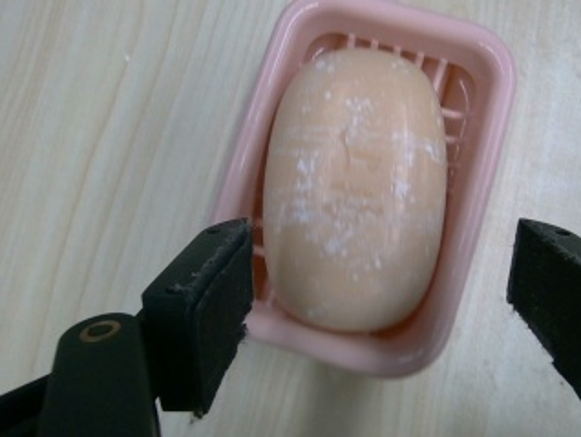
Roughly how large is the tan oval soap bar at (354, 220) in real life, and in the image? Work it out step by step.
Real size ~ 8.9 cm
Edges: (354, 50), (354, 330)
Apparent size = 330 - 50 = 280 px
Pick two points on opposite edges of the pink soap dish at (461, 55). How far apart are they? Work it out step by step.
Real size ~ 8.6 cm
Edges: (236, 147), (482, 217)
Apparent size = sqrt((482 - 236)**2 + (217 - 147)**2) = 256 px
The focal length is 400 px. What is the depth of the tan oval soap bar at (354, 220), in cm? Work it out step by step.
Distance = focal length * real size / apparent size = 400 * 8.9 / 280 = 12.7 cm
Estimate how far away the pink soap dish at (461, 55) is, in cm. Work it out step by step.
Distance = focal length * real size / apparent size = 400 * 8.6 / 256 = 13.4 cm
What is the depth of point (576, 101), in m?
0.162
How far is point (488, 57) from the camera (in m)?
0.134
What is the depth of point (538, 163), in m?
0.161
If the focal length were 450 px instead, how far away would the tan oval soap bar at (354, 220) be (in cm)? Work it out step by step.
Distance = focal length * real size / apparent size = 450 * 8.9 / 280 = 14.3 cm
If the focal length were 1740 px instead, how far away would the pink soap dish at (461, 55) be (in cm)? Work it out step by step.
Distance = focal length * real size / apparent size = 1740 * 8.6 / 256 = 58.5 cm
